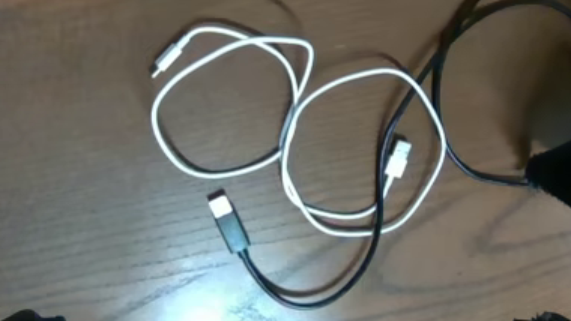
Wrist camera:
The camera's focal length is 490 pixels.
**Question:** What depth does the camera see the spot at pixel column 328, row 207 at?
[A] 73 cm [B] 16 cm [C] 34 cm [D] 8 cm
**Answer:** C

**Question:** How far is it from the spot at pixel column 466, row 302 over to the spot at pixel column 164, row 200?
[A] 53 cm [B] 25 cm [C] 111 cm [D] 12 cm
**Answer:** B

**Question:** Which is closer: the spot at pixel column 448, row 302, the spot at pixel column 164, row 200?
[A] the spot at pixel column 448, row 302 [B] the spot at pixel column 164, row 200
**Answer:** B

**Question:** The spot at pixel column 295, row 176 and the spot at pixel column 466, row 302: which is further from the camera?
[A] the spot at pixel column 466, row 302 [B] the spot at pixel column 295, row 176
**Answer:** A

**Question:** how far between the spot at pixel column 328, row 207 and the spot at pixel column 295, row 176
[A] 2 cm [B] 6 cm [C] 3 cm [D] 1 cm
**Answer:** C

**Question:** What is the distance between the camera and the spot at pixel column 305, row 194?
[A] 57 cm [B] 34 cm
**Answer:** B

